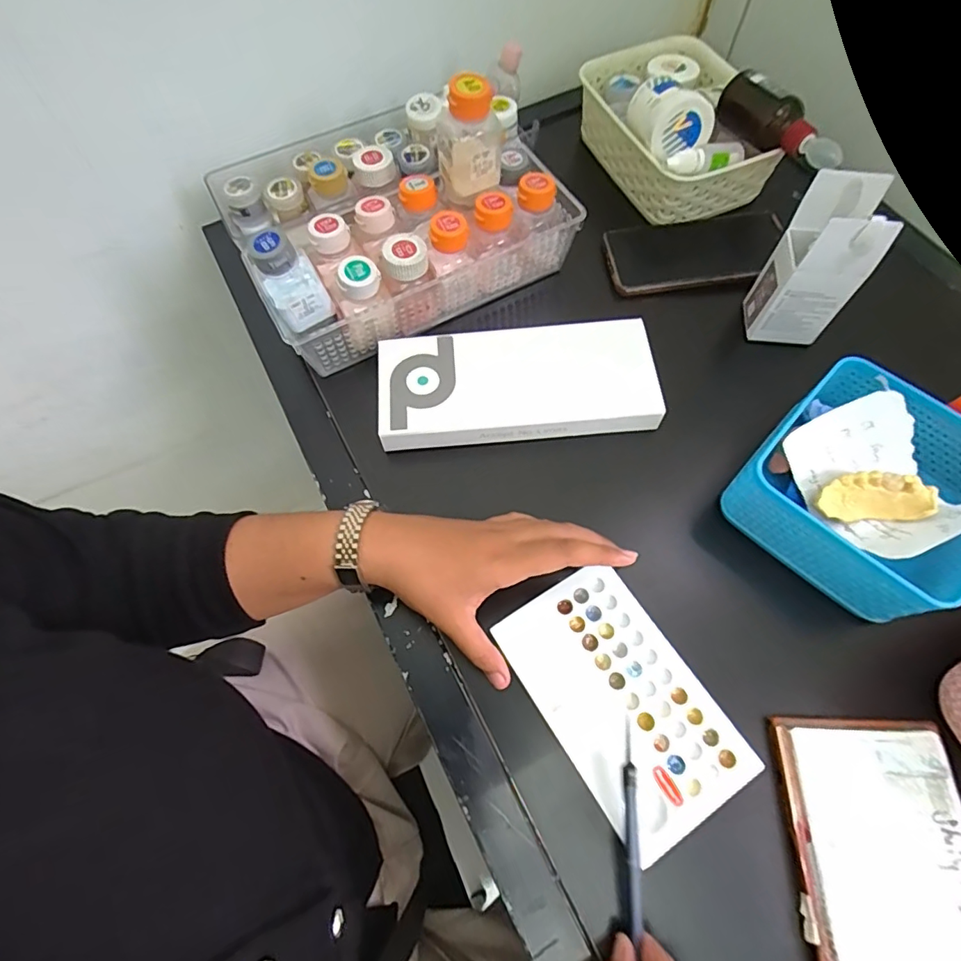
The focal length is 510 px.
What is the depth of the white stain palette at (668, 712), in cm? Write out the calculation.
Edges: (536, 597), (706, 819)
True span ≈ 17.5 cm
Span in pixels = √((706 − 536)² + (819 − 597)²) = 280 px
Depth = focal length × true span ÷ span in pixels = 510 × 17.5 ÷ 280 = 31.9 cm
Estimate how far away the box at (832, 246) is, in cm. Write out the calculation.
Edges: (876, 173), (777, 344)
True span ≈ 15.2 cm
Span in pixels = √((876 − 777)² + (344 − 173)²) = 198 px
Depth = focal length × true span ÷ span in pixels = 510 × 15.2 ÷ 198 = 39.2 cm
